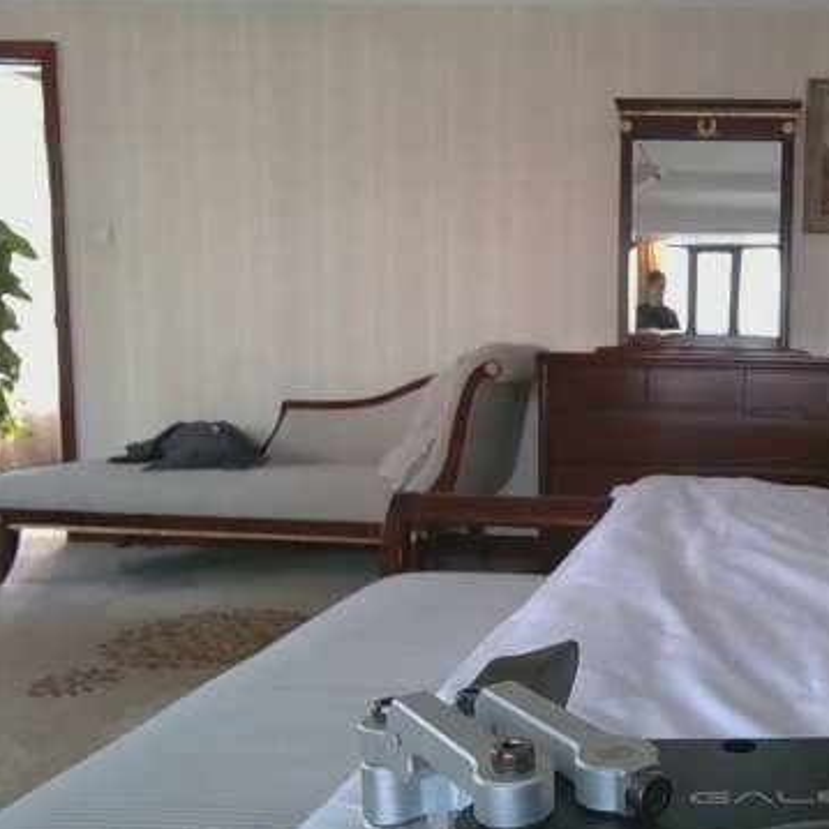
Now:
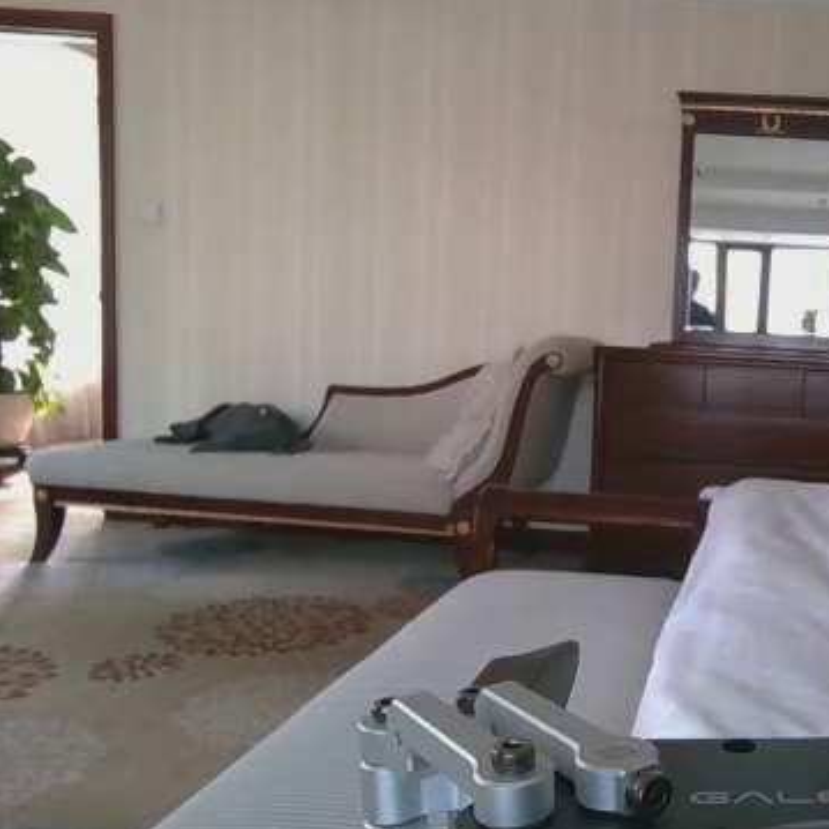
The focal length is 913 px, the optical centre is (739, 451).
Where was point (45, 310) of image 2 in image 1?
[8, 336]
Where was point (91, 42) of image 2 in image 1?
[36, 69]
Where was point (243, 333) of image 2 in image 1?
[197, 352]
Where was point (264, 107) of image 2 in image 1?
[209, 128]
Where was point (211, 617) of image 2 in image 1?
[158, 632]
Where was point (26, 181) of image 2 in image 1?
out of view
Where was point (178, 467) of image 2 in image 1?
[133, 486]
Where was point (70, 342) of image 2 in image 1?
[33, 367]
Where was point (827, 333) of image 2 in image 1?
[773, 332]
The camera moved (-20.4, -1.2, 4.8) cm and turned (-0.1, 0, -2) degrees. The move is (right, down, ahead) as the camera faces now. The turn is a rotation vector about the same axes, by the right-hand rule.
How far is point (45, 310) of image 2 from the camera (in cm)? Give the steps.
Match in image 1: (8, 336)
Lens distortion: too large to triangulate
Estimated depth: about 471.8 cm
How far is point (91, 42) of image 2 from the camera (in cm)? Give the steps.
Match in image 1: (36, 69)
Lens distortion: too large to triangulate
Estimated depth: about 372.0 cm
